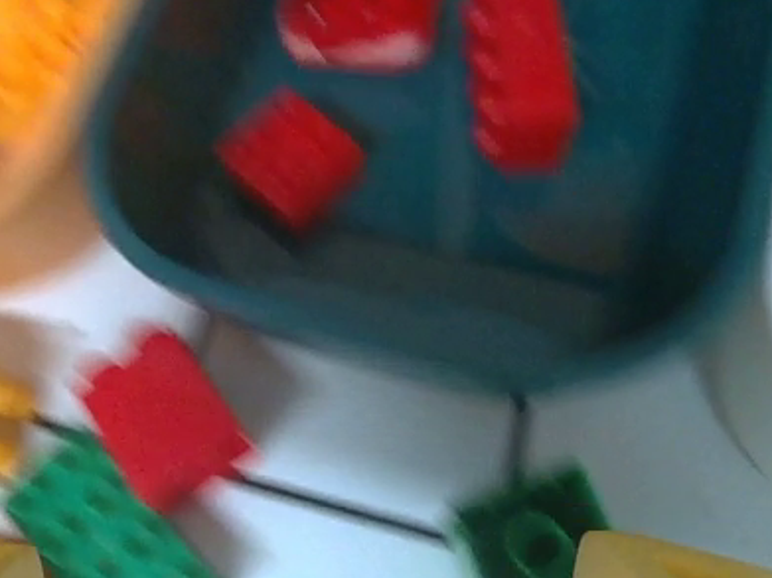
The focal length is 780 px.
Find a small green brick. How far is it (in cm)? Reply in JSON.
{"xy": [123, 567], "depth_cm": 20.2}
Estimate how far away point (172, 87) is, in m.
0.23
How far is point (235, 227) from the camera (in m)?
0.25
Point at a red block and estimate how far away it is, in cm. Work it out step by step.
Pixel: (166, 425)
Endpoints: (124, 365), (203, 483)
Size in pixels = √((203 − 124)² + (483 − 365)²) = 142 px
True size ≈ 3.8 cm
Depth = focal length × true size / size in pixels = 780 × 3.8 / 142 = 20.9 cm
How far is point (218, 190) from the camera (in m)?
0.26
